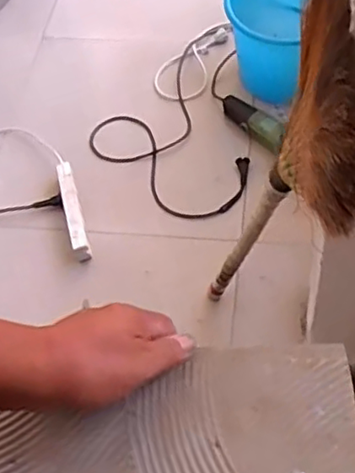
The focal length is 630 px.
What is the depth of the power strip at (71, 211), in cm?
138.0
